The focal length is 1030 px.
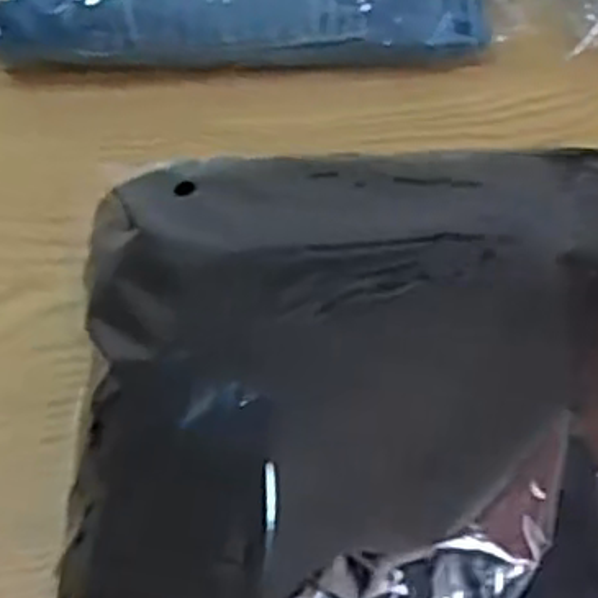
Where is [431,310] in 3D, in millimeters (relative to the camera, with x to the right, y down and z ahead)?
(41, 4, 319)

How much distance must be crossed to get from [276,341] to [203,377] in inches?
0.93

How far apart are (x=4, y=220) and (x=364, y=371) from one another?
23.8 cm

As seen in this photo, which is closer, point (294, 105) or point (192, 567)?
point (192, 567)

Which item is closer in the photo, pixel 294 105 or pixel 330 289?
pixel 330 289

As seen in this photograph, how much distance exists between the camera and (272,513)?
288 mm

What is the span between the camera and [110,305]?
13.27 inches

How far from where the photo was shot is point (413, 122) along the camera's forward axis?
471 millimetres

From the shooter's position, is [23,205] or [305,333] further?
[23,205]

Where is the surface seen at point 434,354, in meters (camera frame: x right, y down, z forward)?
(0.041, 0.017, 0.312)

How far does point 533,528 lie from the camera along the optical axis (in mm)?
288

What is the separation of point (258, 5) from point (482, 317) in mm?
230

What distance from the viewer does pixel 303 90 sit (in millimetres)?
494

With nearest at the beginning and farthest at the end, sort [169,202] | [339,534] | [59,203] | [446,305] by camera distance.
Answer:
[339,534], [446,305], [169,202], [59,203]

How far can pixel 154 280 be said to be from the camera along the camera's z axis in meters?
0.332

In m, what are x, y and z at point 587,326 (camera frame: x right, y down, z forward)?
(0.090, 0.009, 0.319)

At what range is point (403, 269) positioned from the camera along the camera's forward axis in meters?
0.326

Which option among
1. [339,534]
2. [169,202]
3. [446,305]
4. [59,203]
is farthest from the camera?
[59,203]

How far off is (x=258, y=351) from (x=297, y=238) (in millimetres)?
44

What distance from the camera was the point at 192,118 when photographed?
492mm

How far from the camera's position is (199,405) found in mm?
305

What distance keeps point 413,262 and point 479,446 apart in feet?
0.207

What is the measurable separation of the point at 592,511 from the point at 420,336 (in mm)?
71
